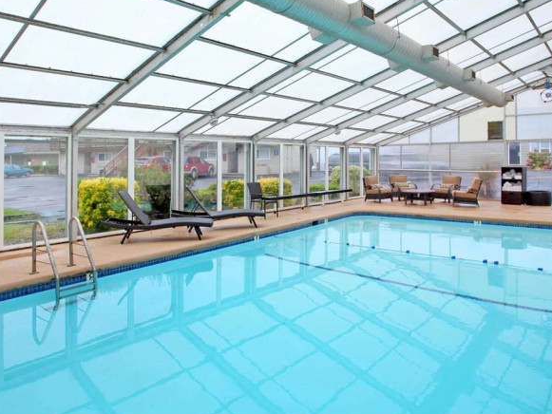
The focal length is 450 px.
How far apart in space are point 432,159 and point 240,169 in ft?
26.8

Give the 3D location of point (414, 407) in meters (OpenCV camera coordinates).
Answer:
(0.92, 1.34, 3.03)

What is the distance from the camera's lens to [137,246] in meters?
7.44

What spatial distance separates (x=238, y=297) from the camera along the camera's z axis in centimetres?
557

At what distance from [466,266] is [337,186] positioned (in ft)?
31.5

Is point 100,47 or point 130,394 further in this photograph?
point 100,47

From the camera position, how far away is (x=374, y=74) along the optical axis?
31.3ft

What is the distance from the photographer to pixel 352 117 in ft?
41.6

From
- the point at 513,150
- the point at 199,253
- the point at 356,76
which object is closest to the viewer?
the point at 199,253

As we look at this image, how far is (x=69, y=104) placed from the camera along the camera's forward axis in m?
6.92

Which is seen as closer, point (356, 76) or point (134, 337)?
point (134, 337)

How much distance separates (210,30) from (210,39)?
0.60ft

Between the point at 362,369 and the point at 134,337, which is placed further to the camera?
the point at 134,337

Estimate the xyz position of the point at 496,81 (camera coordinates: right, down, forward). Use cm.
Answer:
(617, -352, 1312)

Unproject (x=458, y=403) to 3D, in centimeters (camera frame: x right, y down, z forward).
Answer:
(124, 134, 311)

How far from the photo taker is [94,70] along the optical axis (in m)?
6.18

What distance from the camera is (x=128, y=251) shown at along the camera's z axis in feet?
22.9

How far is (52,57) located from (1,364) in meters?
3.75

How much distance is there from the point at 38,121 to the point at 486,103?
1050 centimetres

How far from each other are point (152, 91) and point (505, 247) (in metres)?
7.05

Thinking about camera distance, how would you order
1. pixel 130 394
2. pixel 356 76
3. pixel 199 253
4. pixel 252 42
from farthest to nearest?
pixel 356 76, pixel 199 253, pixel 252 42, pixel 130 394

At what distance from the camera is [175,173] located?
9.62m

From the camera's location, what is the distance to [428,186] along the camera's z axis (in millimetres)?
16888
